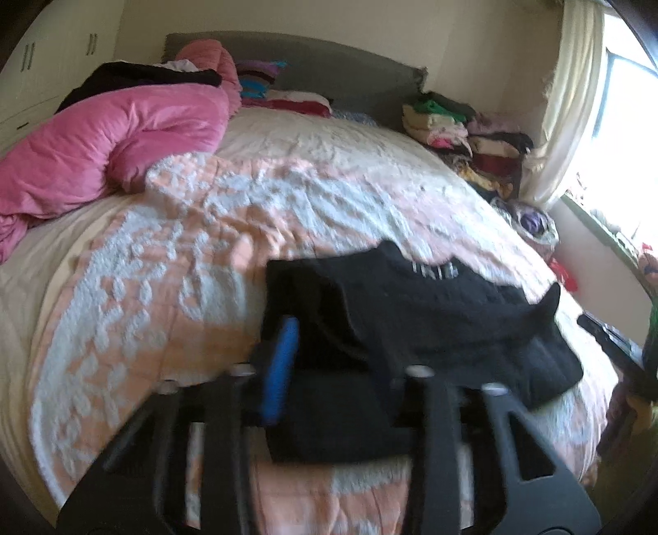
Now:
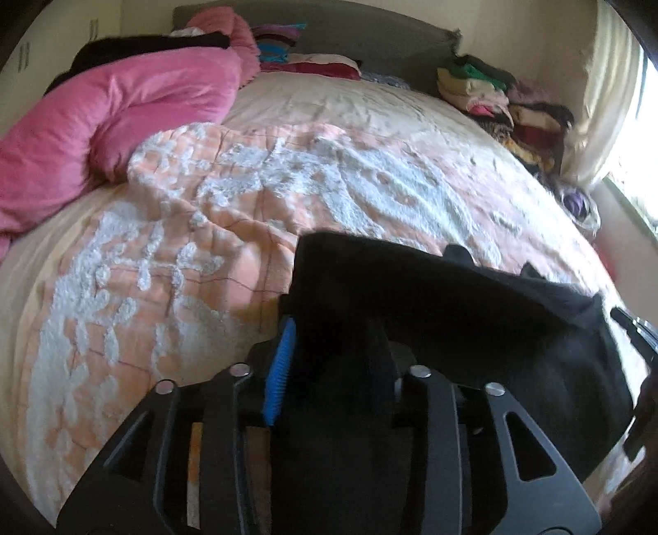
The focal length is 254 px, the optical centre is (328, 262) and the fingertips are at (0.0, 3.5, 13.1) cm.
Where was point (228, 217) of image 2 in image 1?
[229, 220]
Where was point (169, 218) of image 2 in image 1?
[186, 218]
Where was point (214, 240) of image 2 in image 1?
[221, 232]
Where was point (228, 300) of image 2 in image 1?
[235, 265]
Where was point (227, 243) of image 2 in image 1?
[231, 233]
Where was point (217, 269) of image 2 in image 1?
[225, 248]
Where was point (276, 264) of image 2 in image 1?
[264, 246]
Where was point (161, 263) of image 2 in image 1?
[183, 244]
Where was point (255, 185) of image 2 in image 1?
[245, 202]
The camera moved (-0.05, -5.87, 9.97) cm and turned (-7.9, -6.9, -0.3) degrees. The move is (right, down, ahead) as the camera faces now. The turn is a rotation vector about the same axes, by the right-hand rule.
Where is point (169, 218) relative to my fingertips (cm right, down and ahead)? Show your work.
Same point in image 1: (186, 218)
Lens distortion: large, but it has little effect on this depth
With the camera's turn undone = (186, 218) rotated by (7.9, 6.9, 0.3) degrees = (220, 184)
Disparity in x = 220 − 169 = 51 px
Pixels from centre = 220 − 328 = -108 px
Depth = (focal length × move right − pixels from centre × move ahead) / disparity = (254 × (-0.05) − (-108) × 9.97) / 51 = (-12.7 − (-1076.76)) / 51 = 1064.06 / 51 = 20.9 cm
Right of the camera ≈ -15.4 cm
Down from the camera ≈ -4.3 cm
From the fingertips = (right, down, depth) − fingertips = (-15.4, -4.3, 20.9) − (0.0, 3.5, 13.1) = (-15.4, -7.8, 7.8) cm
Would closing now pinch that exact spot? no
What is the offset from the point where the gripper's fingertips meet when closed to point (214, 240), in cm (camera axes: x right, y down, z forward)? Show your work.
Same point in image 1: (221, 232)
Lens distortion: small
With the camera's turn undone = (221, 232) rotated by (7.9, 6.9, 0.3) degrees = (253, 197)
Disparity in y = 197 − 240 = -43 px
Pixels from centre = 197 − 262 = -65 px
Depth = (focal length × move down − pixels from centre × move ahead) / disparity = (254 × (-5.87) − (-65) × 9.97) / (-43) = (-1490.98 − (-648.05)) / (-43) = -842.93 / (-43) = 19.6 cm
Right of the camera ≈ -9.4 cm
Down from the camera ≈ -1.8 cm
From the fingertips = (right, down, depth) − fingertips = (-9.4, -1.8, 19.6) − (0.0, 3.5, 13.1) = (-9.4, -5.3, 6.5) cm
Would closing now pinch that exact spot? no
